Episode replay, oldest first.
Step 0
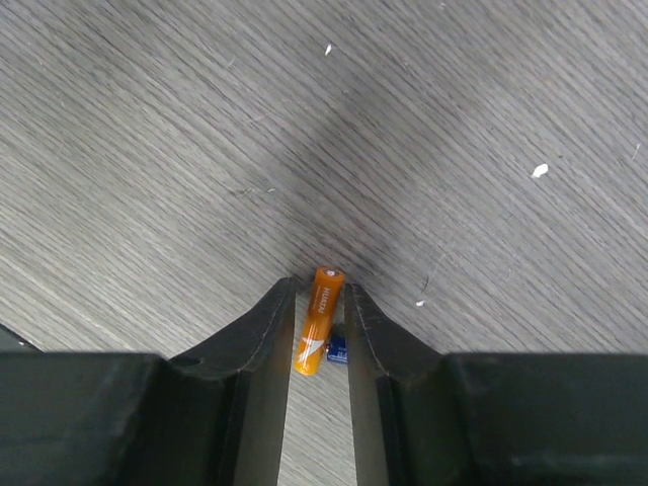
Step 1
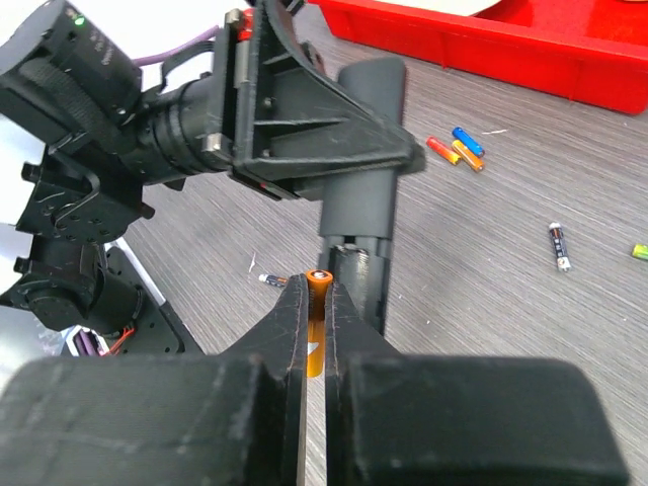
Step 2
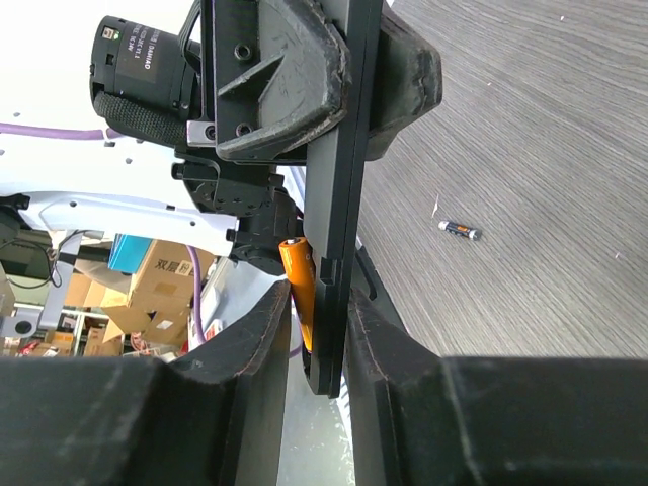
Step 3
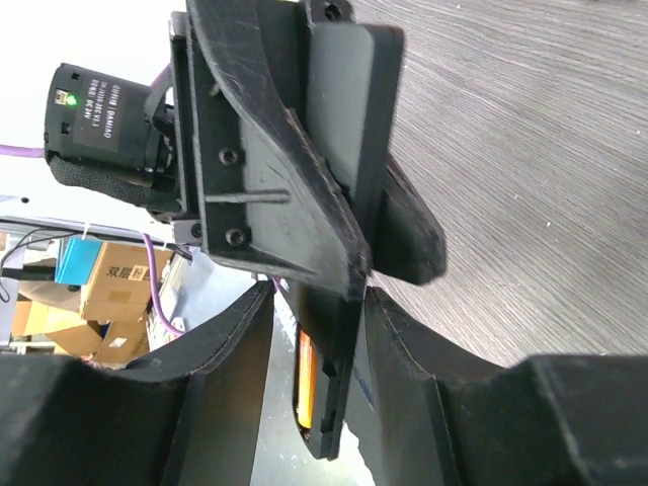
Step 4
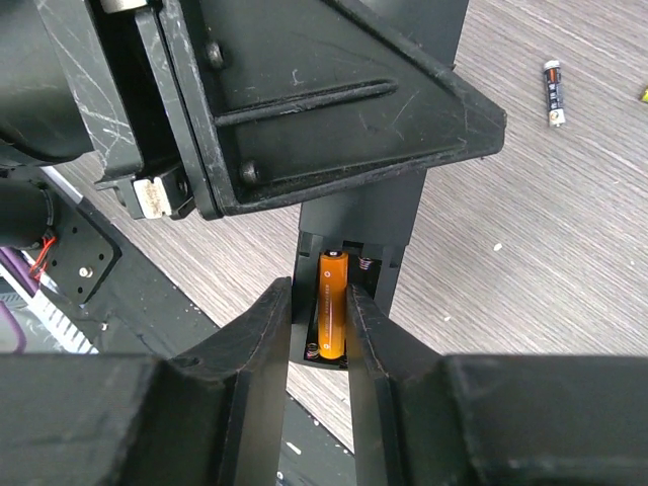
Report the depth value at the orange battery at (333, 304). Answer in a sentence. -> It's 5.5in away.
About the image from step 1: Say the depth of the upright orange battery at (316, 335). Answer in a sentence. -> I'd estimate 5.3in.
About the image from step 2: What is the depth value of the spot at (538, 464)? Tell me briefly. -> Around 1.1in.
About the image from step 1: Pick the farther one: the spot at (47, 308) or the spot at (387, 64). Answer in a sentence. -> The spot at (47, 308) is further away.
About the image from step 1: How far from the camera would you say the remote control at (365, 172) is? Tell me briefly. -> Depth: 7.6in.
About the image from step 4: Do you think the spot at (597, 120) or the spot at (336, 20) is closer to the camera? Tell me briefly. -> Going with the spot at (336, 20).
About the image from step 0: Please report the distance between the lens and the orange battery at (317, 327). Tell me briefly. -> 5.8in, roughly.
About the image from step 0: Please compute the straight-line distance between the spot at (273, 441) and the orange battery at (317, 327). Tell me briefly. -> 2.3in or so.
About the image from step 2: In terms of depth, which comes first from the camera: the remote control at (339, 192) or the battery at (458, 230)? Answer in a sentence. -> The closer one is the remote control.
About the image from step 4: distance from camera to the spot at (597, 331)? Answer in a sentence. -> Its depth is about 10.2in.
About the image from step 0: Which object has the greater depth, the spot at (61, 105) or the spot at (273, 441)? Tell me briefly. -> Farther: the spot at (61, 105)
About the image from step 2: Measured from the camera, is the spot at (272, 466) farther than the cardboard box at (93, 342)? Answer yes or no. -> no
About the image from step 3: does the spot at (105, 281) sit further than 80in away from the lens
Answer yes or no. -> no
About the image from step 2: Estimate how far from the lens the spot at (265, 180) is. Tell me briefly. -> About 11.2in from the camera.
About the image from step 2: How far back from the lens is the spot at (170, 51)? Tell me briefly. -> Roughly 8.6in.
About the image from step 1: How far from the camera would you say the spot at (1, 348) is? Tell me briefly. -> 20.1in, roughly.
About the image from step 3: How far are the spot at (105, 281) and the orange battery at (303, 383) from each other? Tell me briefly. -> Roughly 35.3in.
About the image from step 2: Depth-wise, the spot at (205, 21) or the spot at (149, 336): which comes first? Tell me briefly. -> The spot at (205, 21), I think.
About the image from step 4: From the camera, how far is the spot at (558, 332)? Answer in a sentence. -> The depth is 10.5in.
